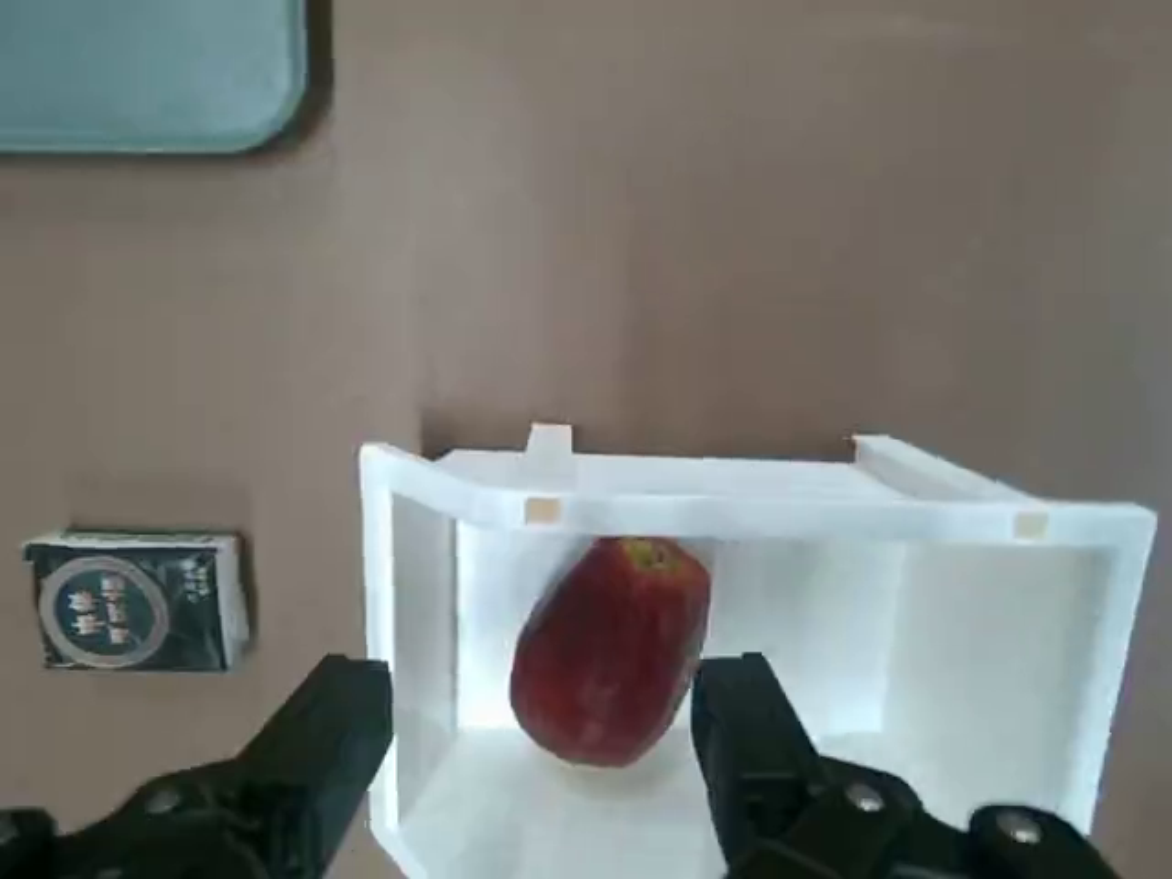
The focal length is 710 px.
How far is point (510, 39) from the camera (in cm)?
26.6
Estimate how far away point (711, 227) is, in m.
0.282
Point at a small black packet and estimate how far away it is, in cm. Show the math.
Position in the image: (129, 601)
Endpoints: (135, 671), (138, 532)
Span in the image = √((138 - 135)² + (671 - 532)²) = 139 px
Real span ≈ 5.6 cm
Distance = focal length · real span / span in the image = 710 · 5.6 / 139 = 28.6 cm
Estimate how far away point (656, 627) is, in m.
0.249
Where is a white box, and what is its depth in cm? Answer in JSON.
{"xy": [733, 480], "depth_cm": 26.1}
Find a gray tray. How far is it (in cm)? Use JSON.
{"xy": [149, 74], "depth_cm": 26.4}
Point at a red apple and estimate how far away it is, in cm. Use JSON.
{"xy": [612, 647], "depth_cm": 24.8}
